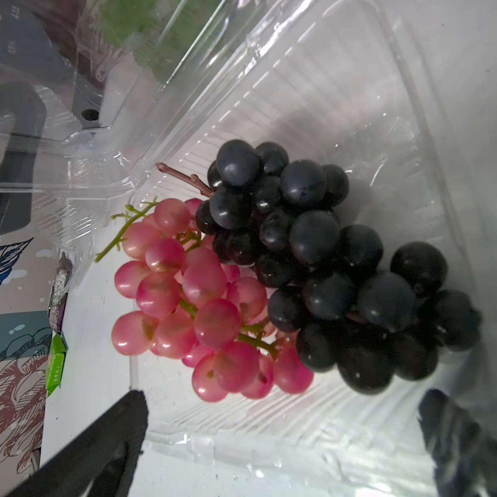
Relative to the jaws and in their own frame, the open container @ (361, 107) is 3.6 centimetres to the right, 8.3 centimetres up and 8.4 centimetres forward.
